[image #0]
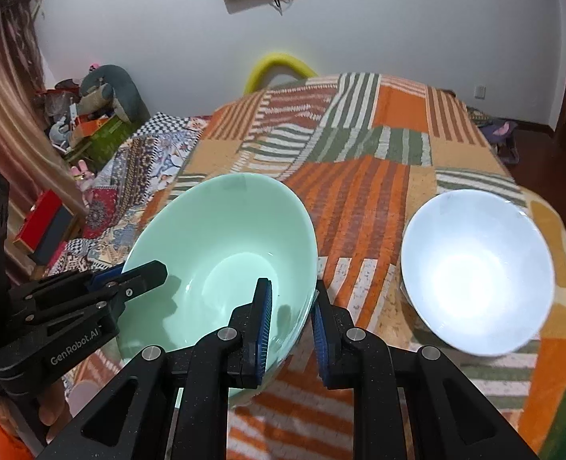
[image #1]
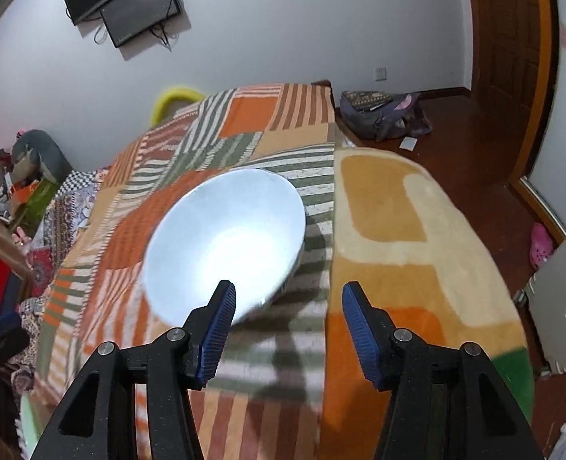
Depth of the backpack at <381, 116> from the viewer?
Looks like 1098 mm.
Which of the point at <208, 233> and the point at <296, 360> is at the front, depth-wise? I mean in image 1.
The nearer one is the point at <296, 360>.
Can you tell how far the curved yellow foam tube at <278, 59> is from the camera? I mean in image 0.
It's roughly 1083 mm from the lens.
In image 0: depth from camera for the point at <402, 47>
Somewhere near 936 mm.
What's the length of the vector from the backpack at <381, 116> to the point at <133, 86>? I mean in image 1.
Straight line: 1373 mm.
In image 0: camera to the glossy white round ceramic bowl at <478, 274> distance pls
Roughly 171 mm.
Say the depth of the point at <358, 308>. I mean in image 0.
184 mm, roughly.
